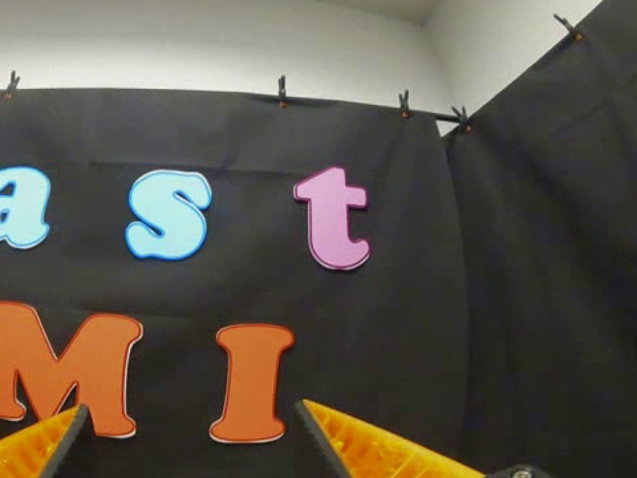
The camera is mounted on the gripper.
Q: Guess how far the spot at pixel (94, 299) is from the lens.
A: Its depth is about 71.3 centimetres.
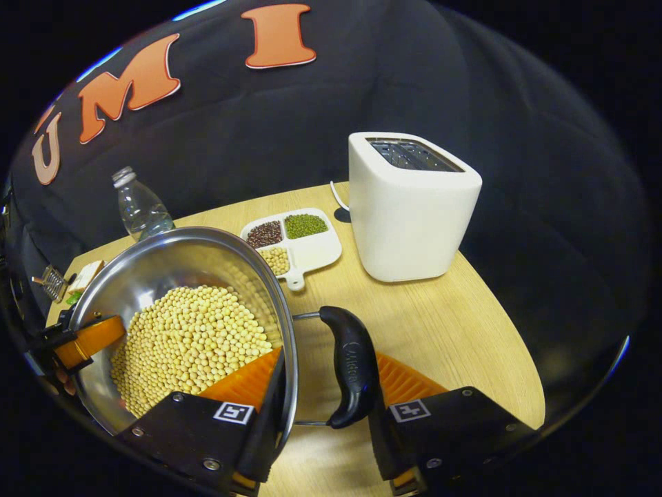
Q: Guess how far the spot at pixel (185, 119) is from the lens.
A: Its depth is about 33.0 centimetres.
